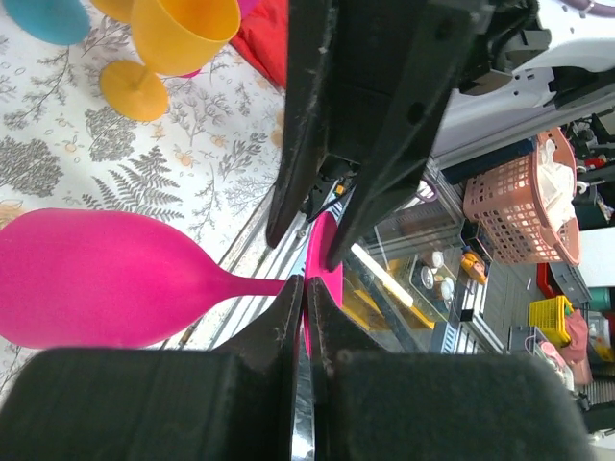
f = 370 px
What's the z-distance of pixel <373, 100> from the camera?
Approx. 17.4 centimetres.
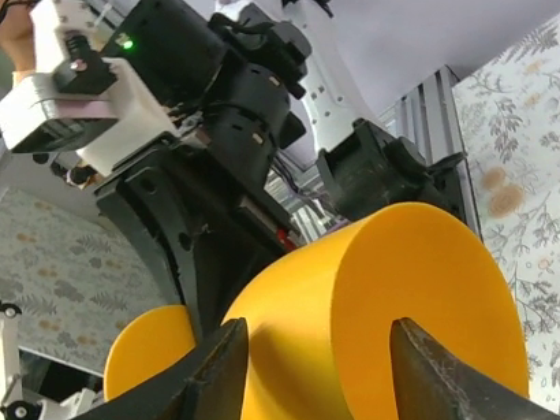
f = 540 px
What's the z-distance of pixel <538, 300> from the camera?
Approx. 42.0 centimetres.
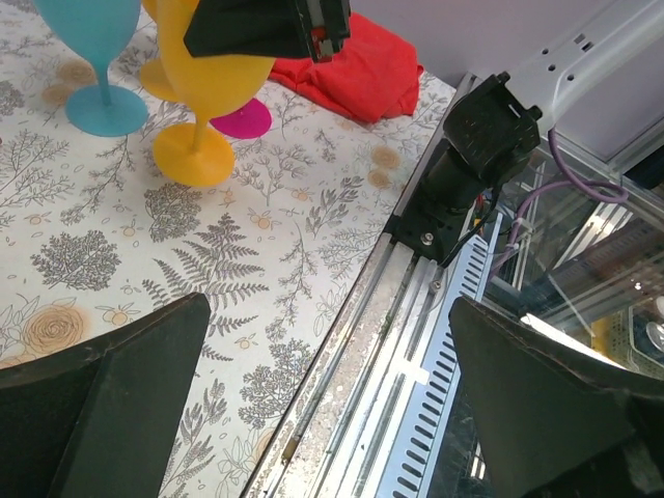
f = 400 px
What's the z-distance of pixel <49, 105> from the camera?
Approx. 39.6 centimetres.
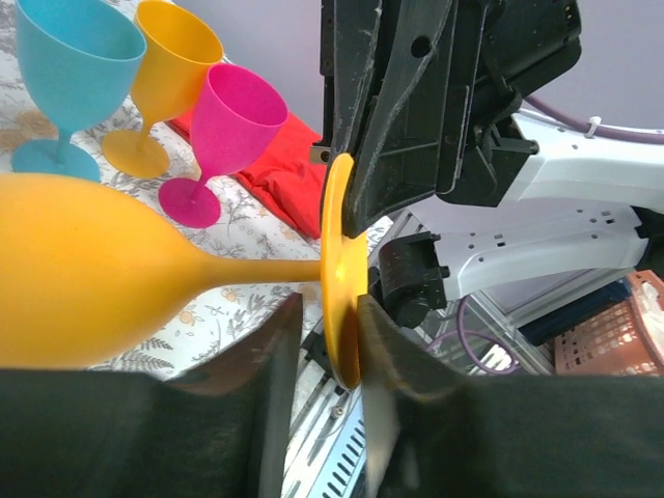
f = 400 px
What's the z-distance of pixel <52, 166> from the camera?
Approx. 40.4 centimetres.
